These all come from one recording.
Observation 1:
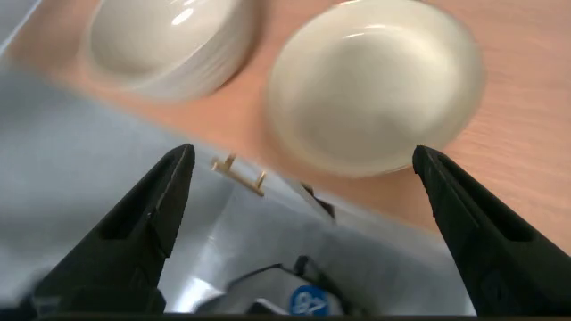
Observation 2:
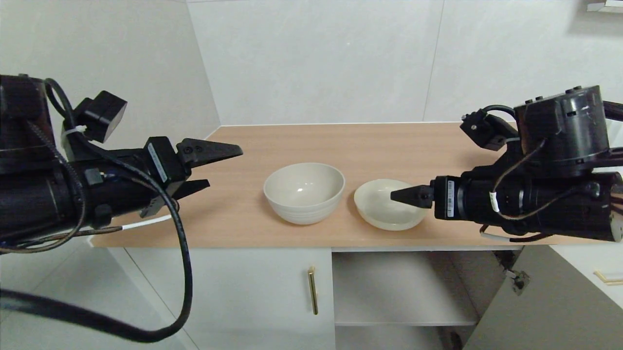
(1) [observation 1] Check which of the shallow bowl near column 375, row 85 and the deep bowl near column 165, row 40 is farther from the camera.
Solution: The deep bowl
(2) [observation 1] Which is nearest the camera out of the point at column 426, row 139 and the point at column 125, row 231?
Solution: The point at column 125, row 231
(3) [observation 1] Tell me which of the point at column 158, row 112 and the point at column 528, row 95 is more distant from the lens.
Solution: The point at column 158, row 112
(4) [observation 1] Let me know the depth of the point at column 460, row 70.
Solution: About 8.4 inches
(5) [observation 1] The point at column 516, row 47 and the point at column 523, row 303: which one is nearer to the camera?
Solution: The point at column 523, row 303
